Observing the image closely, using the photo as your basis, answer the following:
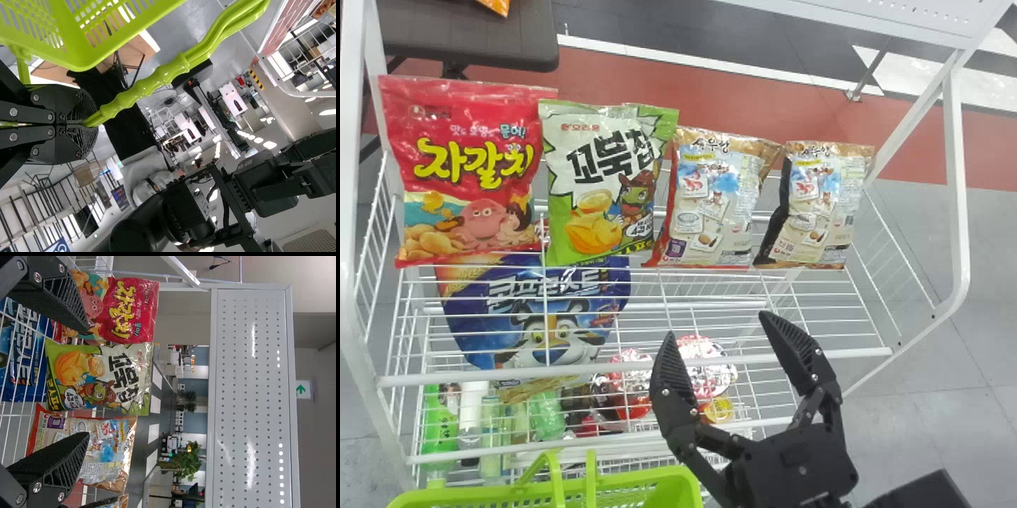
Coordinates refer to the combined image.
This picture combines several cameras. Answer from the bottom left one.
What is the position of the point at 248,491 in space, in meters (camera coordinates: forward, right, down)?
(0.425, 0.161, 0.231)

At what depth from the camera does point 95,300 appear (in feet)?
1.44

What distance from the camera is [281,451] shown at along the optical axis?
43.2 cm

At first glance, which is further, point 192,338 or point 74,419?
point 192,338

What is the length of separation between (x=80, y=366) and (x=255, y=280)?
1797 millimetres

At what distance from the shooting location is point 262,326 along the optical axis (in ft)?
1.56

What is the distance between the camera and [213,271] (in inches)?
70.88

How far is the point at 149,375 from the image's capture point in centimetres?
47.9

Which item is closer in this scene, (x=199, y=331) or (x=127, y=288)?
(x=127, y=288)

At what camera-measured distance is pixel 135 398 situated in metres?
0.45

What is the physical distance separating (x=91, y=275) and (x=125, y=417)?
0.32 meters

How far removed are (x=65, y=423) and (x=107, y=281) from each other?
1.025ft

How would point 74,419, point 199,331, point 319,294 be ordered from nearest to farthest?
point 74,419
point 319,294
point 199,331

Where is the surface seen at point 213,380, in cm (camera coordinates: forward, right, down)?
(46.9, 9.9, 0.0)

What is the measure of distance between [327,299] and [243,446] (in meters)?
1.80

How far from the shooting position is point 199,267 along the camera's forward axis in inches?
71.92

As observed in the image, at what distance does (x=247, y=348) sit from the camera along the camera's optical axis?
47.1 cm

